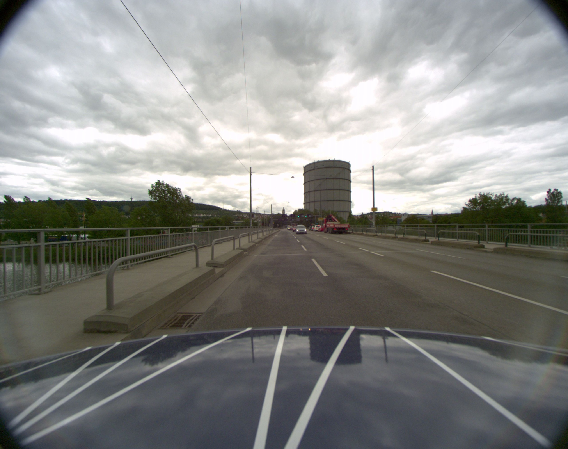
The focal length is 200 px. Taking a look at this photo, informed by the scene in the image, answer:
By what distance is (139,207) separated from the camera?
3025 inches

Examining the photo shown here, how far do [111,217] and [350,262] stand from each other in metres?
95.4

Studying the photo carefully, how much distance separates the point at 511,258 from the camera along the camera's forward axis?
29.2 feet

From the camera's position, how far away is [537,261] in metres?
8.10

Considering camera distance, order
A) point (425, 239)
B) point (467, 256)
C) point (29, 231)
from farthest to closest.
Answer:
point (29, 231) → point (425, 239) → point (467, 256)

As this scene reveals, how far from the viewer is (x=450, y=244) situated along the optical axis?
1285cm

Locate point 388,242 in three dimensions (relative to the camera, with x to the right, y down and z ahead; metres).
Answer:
(8.59, 1.30, 16.63)

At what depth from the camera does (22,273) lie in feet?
12.8

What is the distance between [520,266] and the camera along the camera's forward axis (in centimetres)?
717

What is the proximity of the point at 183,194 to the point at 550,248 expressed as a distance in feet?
289

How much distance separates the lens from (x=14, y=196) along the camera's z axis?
76604 mm

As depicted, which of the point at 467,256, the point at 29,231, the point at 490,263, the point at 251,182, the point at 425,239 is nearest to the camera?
the point at 490,263

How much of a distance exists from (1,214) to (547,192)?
693 ft

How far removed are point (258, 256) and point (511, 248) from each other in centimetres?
1414

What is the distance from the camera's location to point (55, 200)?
7773cm

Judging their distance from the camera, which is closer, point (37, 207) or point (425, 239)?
point (425, 239)

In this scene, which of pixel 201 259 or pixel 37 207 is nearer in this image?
pixel 201 259

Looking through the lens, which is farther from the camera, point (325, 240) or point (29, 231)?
point (29, 231)

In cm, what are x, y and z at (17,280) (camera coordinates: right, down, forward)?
(-505, 101, 376)

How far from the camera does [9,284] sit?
3.66 meters

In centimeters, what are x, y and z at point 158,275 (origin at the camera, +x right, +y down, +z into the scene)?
(-389, 151, 614)

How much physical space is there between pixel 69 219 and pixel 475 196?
151 metres

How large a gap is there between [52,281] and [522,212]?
108544 millimetres
